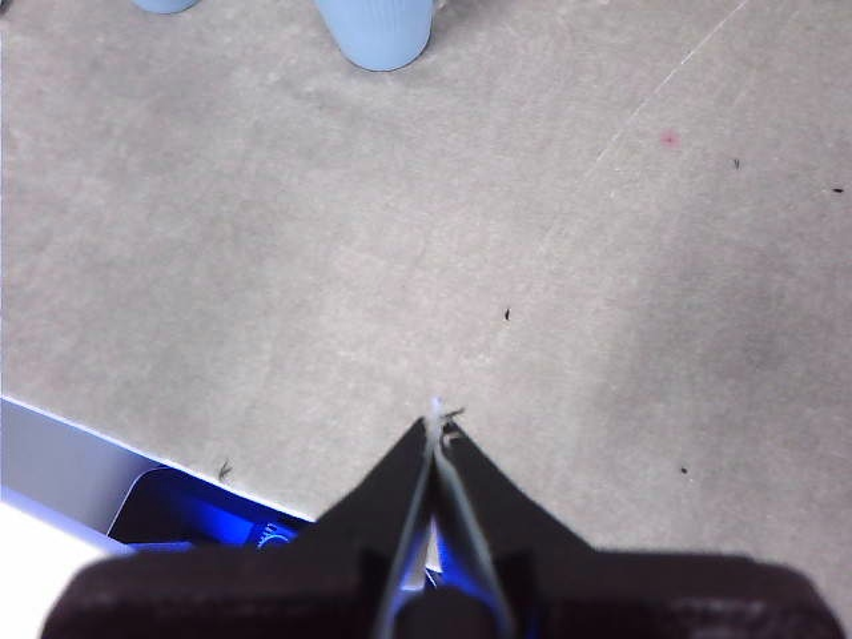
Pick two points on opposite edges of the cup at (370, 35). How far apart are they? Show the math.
Real size ≈ 5.2 cm
Edge pixels: (333, 35), (429, 35)
Size in the image = 429 − 333 = 96 px
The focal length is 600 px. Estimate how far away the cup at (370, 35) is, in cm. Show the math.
Distance from the camera = focal length × real size ÷ size in the image = 600 × 5.2 ÷ 96 = 32.5 cm
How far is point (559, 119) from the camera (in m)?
0.336
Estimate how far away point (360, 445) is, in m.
0.303
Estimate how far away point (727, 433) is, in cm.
29.4
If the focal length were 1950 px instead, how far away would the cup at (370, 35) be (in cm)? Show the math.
Distance from the camera = focal length × real size ÷ size in the image = 1950 × 5.2 ÷ 96 = 105.6 cm
